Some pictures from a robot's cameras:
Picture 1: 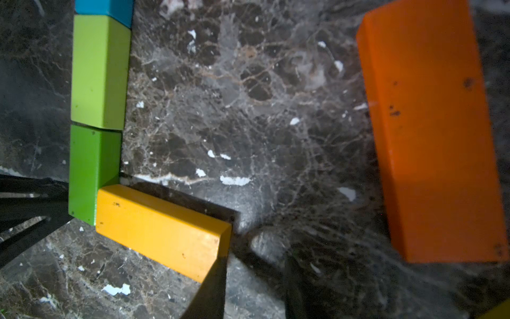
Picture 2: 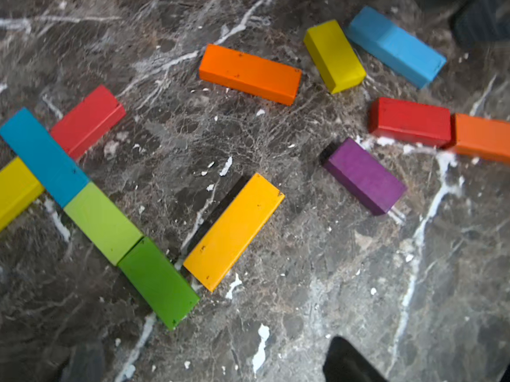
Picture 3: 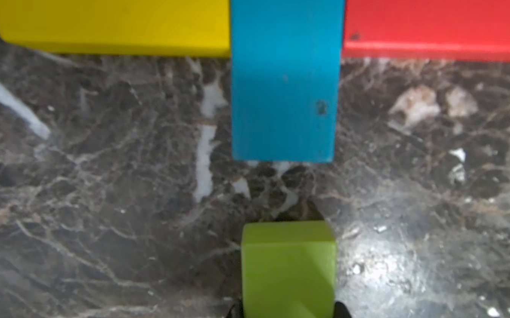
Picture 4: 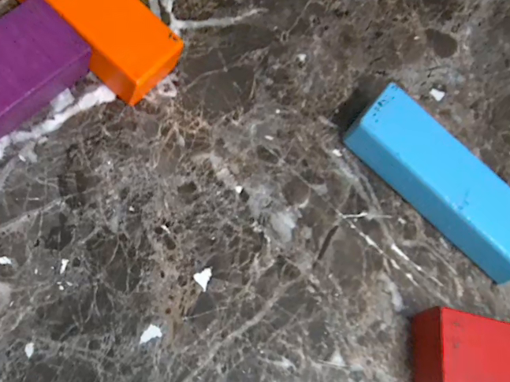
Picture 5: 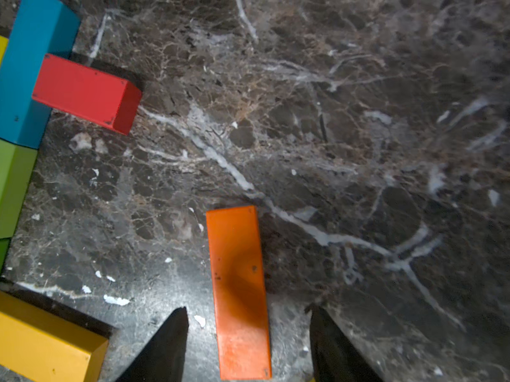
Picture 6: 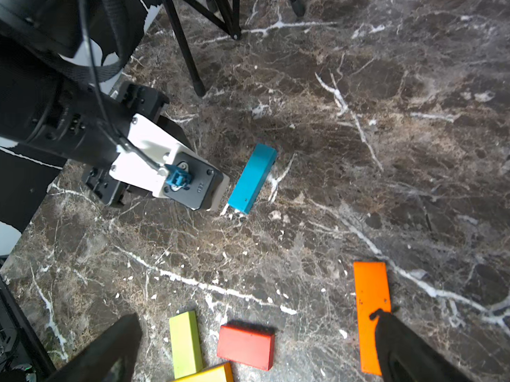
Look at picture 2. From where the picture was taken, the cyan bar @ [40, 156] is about 21.6 cm away.
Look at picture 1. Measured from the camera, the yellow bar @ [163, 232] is 10.2 cm away.
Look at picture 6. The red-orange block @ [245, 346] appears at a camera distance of 24.6 cm.
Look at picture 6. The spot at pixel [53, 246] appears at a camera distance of 43.3 cm.
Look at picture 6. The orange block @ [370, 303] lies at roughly 22.0 cm from the camera.
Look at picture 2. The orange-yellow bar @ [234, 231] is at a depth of 22.6 cm.
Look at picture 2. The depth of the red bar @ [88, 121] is 23.0 cm.
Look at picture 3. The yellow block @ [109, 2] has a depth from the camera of 7.1 cm.
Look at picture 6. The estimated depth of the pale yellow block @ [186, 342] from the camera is 27.0 cm.
